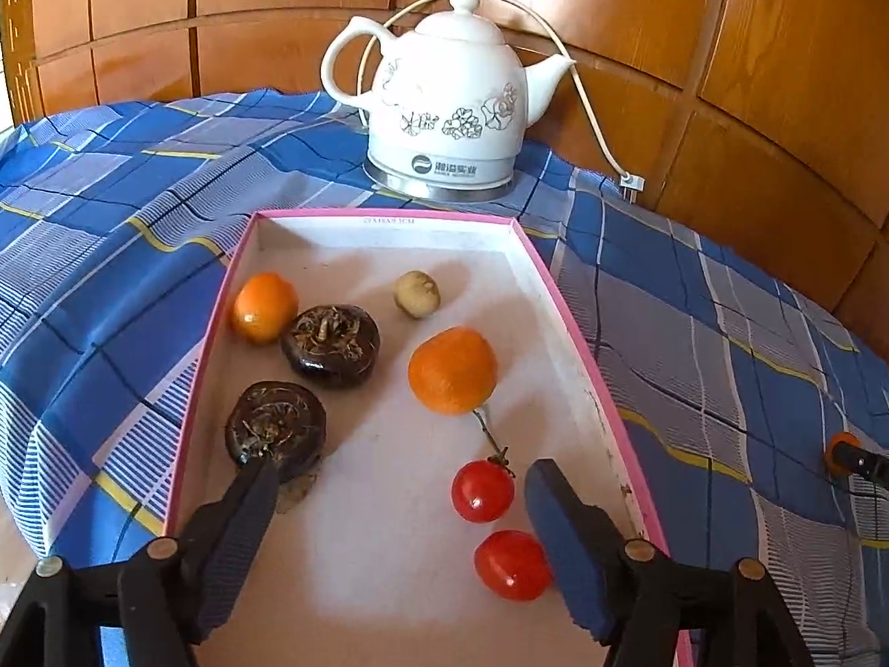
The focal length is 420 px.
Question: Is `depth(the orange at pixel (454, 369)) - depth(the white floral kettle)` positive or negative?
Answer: negative

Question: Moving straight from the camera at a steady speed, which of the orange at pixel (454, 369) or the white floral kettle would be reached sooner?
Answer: the orange

